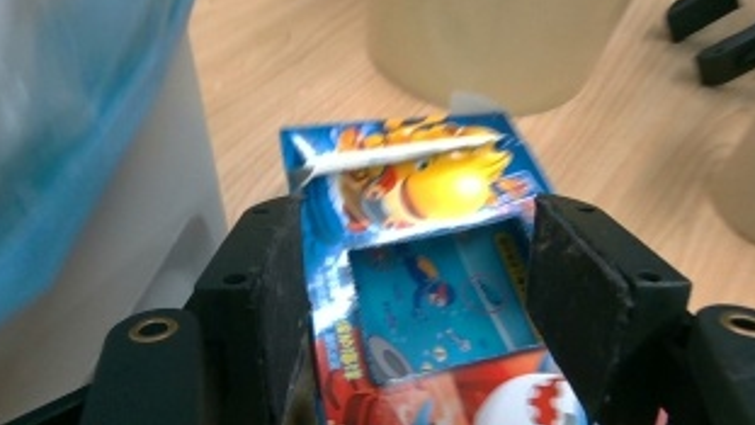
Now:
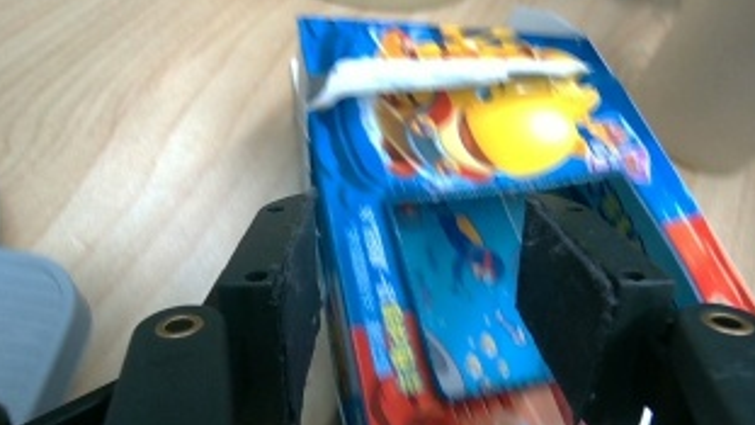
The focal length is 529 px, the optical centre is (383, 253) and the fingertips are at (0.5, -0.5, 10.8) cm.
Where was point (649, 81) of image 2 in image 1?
[732, 169]
